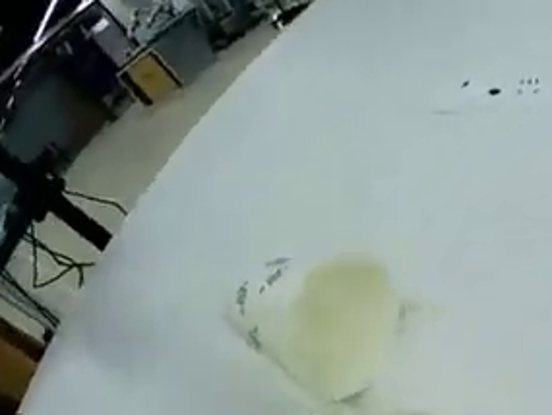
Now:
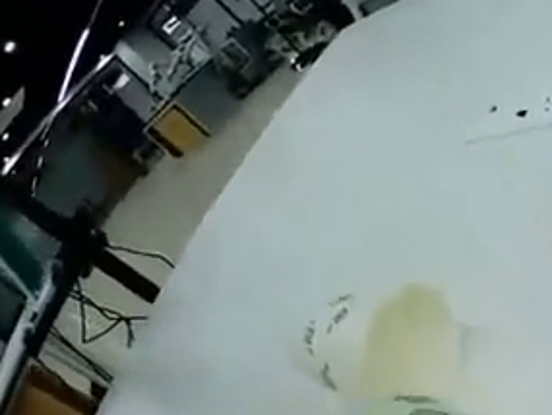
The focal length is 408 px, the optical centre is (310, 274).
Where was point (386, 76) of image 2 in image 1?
[361, 41]
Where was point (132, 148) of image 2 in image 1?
[103, 92]
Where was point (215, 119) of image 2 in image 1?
[190, 69]
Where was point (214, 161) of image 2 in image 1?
[181, 113]
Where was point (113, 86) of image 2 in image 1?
[91, 29]
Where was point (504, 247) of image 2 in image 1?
[456, 225]
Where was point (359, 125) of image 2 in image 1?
[325, 86]
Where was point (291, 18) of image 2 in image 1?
out of view
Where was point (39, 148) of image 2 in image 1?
[10, 88]
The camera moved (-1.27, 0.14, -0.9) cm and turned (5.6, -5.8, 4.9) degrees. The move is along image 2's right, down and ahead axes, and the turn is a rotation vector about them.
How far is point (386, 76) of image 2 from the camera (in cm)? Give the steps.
Same point in image 1: (361, 41)
Lens distortion: too large to triangulate
Depth ≈ 54.7 cm
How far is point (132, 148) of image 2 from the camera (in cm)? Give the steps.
Same point in image 1: (103, 92)
Lens distortion: too large to triangulate
Depth ≈ 517.5 cm
